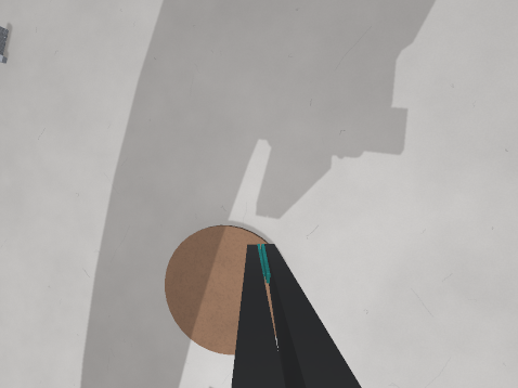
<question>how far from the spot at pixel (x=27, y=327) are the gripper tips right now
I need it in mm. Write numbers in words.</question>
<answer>two hundred twenty-four millimetres</answer>
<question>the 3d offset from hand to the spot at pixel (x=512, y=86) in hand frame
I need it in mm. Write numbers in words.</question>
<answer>right one hundred thirty-eight millimetres, up eighty-nine millimetres, forward twenty millimetres</answer>
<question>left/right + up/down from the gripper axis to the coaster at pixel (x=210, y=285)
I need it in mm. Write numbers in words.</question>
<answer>left thirty-three millimetres, down thirty-eight millimetres</answer>
